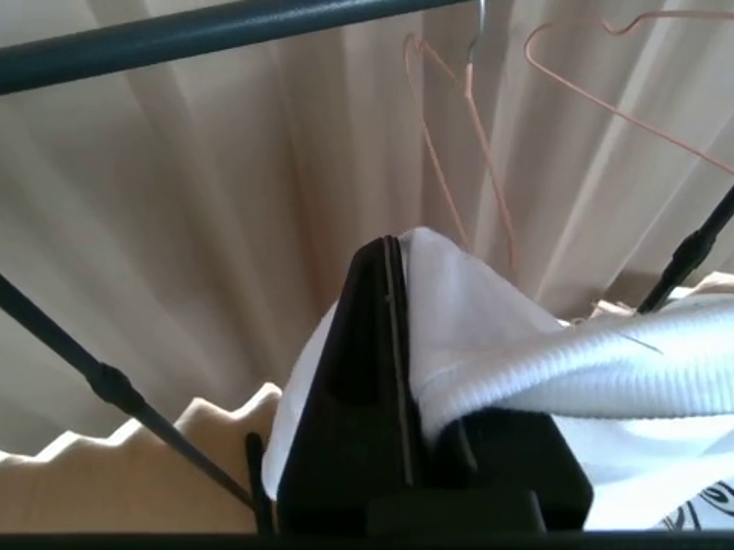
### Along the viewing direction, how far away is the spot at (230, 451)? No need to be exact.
The camera sees the spot at (230, 451) at a depth of 133 cm.

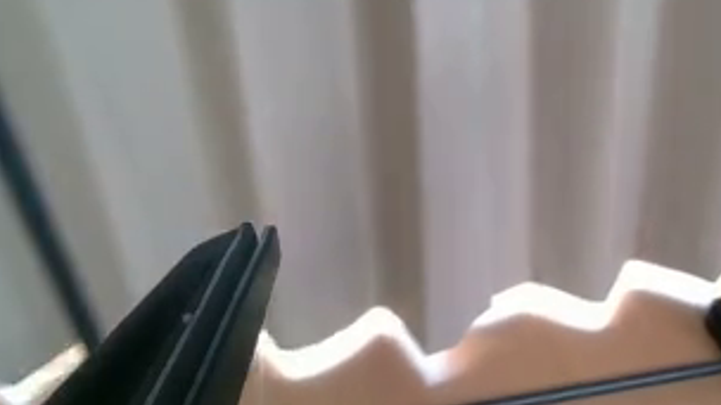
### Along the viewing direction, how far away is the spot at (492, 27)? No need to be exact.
The camera sees the spot at (492, 27) at a depth of 88 cm.

